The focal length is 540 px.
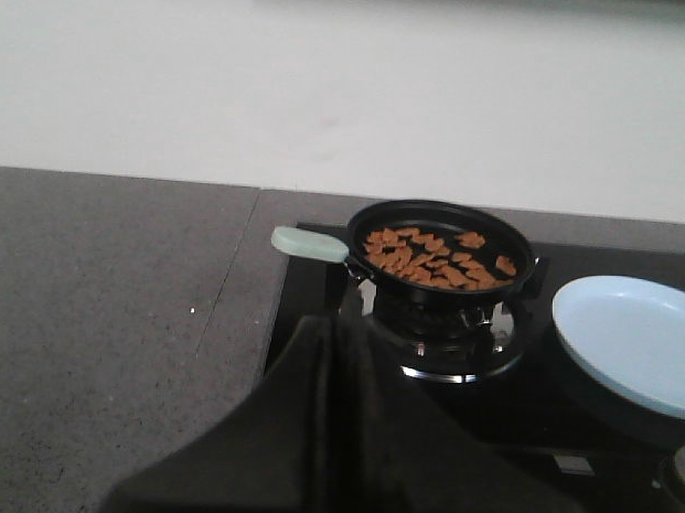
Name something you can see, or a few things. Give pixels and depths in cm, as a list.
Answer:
- plate (632, 340): 51.1 cm
- meat (436, 257): 49.4 cm

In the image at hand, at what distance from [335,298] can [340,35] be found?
344 millimetres

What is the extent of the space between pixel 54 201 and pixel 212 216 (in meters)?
0.200

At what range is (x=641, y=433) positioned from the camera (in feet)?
1.396

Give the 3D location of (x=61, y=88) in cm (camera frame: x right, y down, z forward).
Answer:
(-36.4, -21.7, 69.7)

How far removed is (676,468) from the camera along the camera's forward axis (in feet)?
1.266

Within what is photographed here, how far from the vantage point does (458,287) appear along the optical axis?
1.485ft

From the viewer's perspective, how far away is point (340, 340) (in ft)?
0.394

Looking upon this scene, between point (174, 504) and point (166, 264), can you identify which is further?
point (166, 264)

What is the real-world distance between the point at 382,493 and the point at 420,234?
476mm

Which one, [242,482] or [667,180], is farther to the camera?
[667,180]

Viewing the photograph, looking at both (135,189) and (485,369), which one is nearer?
(485,369)

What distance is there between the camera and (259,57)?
667 mm

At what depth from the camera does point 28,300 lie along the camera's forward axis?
1.695 ft

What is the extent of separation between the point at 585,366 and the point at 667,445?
0.258 ft

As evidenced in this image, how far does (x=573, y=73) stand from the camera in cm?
66.6

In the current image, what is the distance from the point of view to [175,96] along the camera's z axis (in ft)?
2.287

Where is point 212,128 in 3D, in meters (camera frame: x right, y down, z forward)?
(-0.175, -0.172, 0.720)
